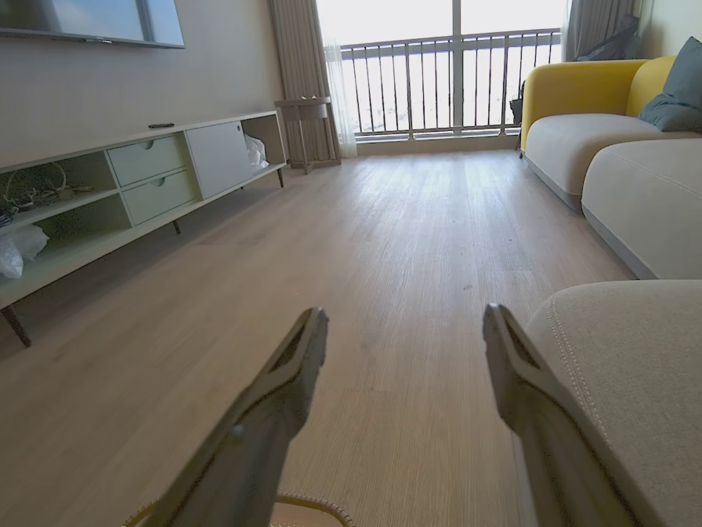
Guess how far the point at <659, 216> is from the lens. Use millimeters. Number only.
861
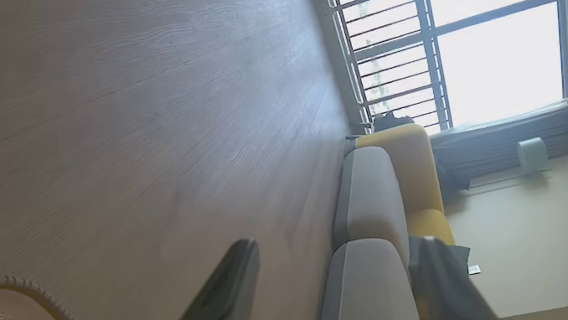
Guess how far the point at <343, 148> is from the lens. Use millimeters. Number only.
2858
